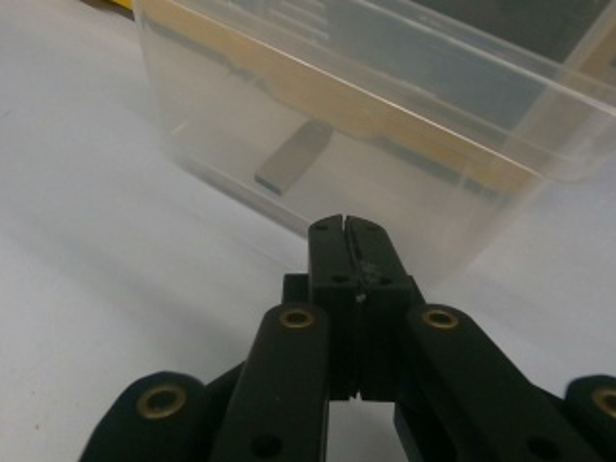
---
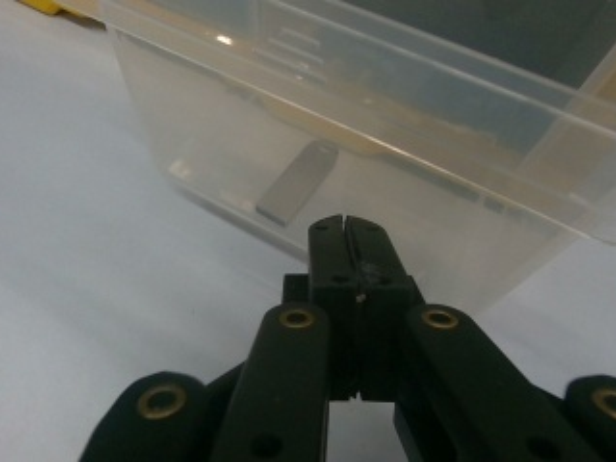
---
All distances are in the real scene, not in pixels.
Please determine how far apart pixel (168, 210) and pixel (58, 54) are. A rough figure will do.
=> approximately 11 cm
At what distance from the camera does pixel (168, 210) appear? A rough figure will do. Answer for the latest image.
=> approximately 16 cm
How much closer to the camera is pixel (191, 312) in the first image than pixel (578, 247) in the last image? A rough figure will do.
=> 4 cm
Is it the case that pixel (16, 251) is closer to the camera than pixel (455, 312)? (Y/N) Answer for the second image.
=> N
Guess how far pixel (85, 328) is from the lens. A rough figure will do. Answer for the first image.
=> approximately 13 cm
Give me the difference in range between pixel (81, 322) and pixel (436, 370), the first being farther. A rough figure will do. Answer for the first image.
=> approximately 7 cm
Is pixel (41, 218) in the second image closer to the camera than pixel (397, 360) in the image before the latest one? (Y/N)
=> N
